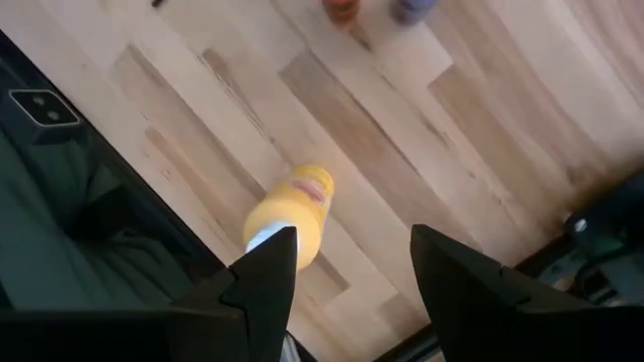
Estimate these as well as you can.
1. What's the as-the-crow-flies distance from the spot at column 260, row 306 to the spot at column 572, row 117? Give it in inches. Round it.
14
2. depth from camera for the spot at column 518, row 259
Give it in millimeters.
333
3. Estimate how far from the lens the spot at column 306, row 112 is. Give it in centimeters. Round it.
32
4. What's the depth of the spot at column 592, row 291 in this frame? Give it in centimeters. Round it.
31
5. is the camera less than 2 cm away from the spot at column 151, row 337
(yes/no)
no
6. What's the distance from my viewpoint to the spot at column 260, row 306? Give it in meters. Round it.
0.07
